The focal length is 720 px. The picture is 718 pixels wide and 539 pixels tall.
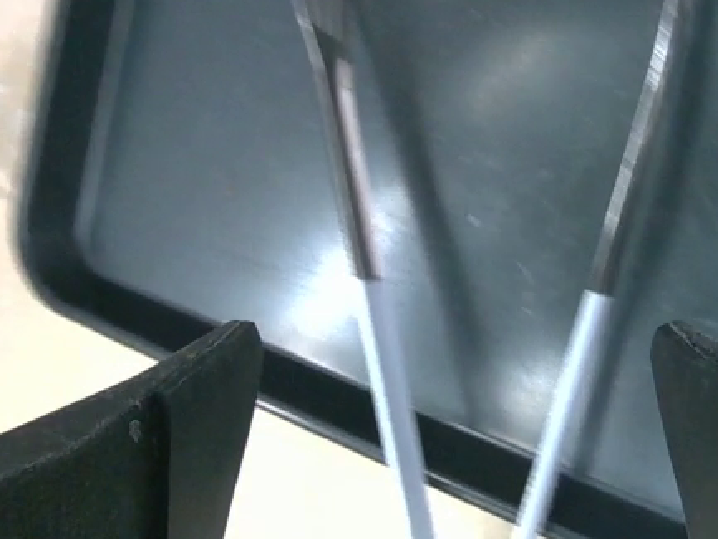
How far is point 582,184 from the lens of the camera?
0.249 metres

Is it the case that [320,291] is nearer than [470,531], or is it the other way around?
[470,531]

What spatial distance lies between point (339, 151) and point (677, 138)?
12.1 centimetres

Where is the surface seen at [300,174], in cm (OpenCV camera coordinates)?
(-2.3, -3.9, 30.2)

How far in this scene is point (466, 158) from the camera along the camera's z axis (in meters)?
0.269

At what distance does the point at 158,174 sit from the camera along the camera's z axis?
1.101 ft

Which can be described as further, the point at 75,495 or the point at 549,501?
the point at 549,501

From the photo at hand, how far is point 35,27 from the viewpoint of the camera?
14.35 inches

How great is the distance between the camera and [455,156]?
271mm

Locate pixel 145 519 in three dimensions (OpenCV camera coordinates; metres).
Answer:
(-0.028, 0.034, 0.101)

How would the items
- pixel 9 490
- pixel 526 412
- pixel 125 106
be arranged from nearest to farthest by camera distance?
pixel 9 490
pixel 526 412
pixel 125 106

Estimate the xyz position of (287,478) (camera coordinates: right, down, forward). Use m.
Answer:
(-0.029, 0.089, 0.314)

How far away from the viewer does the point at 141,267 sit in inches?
13.49

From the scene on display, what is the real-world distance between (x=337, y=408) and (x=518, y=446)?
7.2 cm

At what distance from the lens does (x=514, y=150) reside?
0.854 ft

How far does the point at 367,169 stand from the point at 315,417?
9.8 cm

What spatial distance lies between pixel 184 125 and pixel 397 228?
4.38 inches

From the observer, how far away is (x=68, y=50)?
332 mm

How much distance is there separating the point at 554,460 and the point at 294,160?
158 millimetres

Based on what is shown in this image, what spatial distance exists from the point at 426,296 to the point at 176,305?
0.396 feet

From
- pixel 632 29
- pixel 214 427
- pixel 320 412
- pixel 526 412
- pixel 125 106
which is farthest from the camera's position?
pixel 125 106

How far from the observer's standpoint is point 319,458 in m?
0.306

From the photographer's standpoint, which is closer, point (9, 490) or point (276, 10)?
point (9, 490)
